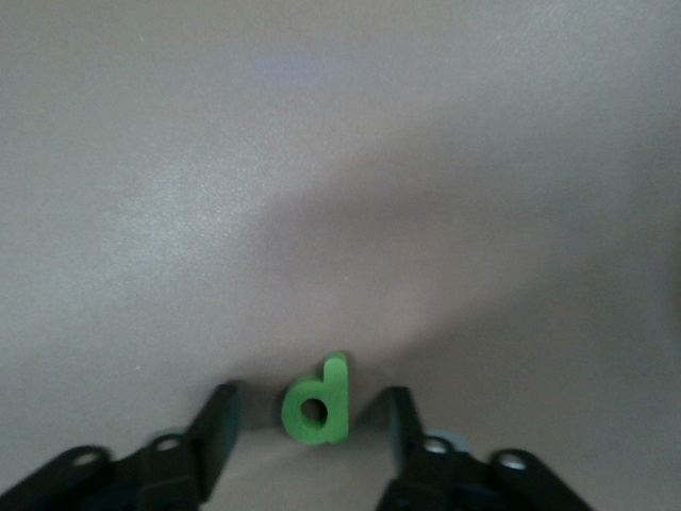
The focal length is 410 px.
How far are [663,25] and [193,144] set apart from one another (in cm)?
16.6

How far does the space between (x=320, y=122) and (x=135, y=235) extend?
80 millimetres

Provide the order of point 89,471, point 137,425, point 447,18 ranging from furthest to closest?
1. point 137,425
2. point 447,18
3. point 89,471

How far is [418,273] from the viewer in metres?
0.15

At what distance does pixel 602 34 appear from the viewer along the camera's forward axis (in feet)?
0.46

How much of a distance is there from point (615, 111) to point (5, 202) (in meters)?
0.22

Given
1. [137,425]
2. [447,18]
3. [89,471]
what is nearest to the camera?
[89,471]

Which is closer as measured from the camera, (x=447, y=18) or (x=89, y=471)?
(x=89, y=471)

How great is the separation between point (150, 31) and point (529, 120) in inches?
5.37

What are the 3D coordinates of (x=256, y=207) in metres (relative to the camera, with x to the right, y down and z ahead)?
(-0.031, -0.018, 0.149)

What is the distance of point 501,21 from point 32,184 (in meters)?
0.18

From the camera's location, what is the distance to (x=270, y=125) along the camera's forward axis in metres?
0.15

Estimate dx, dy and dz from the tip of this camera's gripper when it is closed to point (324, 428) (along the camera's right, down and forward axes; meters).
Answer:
(0.004, 0.003, -0.013)

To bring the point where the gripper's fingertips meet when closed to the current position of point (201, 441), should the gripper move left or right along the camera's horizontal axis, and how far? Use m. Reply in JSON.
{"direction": "left", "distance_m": 0.031}

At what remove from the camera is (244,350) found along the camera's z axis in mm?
155

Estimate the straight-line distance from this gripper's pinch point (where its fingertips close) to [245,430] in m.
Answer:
0.03

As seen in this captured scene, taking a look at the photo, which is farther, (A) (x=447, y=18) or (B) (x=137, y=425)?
(B) (x=137, y=425)

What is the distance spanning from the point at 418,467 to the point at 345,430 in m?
0.05

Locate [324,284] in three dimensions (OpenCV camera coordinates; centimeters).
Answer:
(-0.7, 1.0, 15.1)

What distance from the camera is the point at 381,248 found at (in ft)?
0.49

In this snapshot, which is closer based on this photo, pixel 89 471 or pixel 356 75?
pixel 89 471

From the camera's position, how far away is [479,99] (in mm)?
143

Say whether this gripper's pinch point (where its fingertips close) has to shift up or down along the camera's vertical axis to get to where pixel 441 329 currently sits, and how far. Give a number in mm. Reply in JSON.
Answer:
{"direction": "up", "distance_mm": 33}

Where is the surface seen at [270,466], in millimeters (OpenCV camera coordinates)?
(-28, 82, 160)

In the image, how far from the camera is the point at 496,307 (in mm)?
150

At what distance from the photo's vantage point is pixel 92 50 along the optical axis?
14.5 centimetres

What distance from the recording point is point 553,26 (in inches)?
5.48
